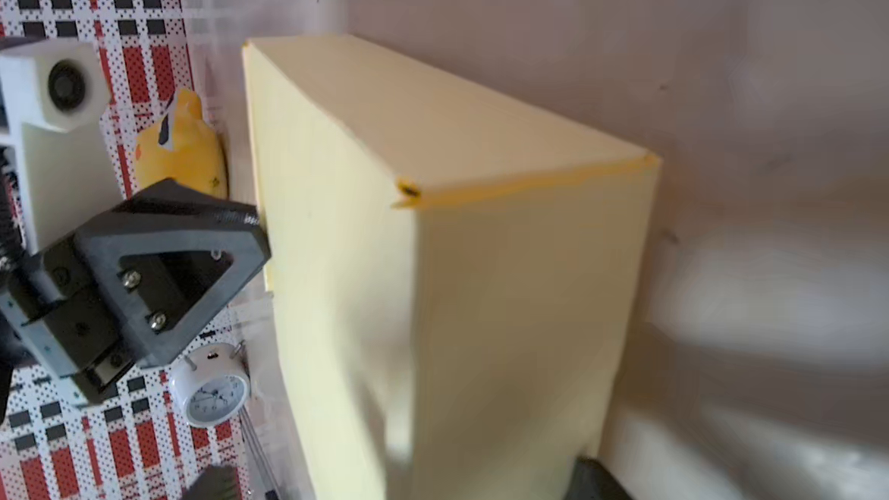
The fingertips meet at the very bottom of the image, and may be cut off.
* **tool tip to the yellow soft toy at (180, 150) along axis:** 38cm
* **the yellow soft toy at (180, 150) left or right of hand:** left
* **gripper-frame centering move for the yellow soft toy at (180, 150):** left: 19cm; down: 8cm
